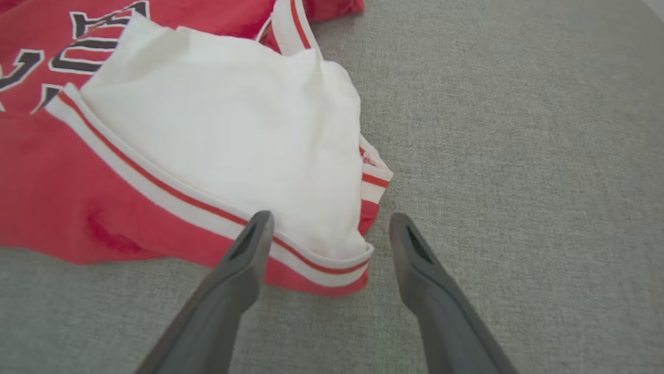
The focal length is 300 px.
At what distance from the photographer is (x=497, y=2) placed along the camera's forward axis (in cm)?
23.7

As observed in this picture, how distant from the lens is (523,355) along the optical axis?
125mm

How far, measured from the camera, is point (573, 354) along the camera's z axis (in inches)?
4.94

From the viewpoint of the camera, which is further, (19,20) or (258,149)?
(19,20)

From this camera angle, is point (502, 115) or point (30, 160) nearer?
point (30, 160)

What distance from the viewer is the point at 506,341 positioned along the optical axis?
0.127 metres

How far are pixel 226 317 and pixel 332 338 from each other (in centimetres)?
6.9

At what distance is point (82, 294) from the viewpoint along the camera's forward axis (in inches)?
5.11

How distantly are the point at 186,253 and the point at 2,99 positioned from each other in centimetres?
15.5

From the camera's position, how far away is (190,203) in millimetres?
114

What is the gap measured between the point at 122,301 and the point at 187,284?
0.029 m

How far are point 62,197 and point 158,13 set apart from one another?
0.131 meters

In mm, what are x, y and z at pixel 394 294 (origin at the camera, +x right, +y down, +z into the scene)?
(27, 47, 133)

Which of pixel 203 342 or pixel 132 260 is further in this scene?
pixel 132 260

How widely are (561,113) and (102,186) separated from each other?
0.246 meters

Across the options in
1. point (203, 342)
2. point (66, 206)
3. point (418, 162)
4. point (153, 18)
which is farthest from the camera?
point (153, 18)

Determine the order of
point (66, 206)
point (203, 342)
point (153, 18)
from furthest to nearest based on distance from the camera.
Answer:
point (153, 18) → point (66, 206) → point (203, 342)

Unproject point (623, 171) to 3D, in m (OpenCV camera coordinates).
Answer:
(0.166, -0.009, 0.164)

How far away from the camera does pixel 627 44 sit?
0.226 metres

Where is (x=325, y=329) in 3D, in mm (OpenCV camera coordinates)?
(-3, 60, 127)

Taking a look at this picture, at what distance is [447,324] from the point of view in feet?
0.228

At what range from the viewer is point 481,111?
0.575 ft

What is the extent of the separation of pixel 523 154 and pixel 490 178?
2.7 centimetres
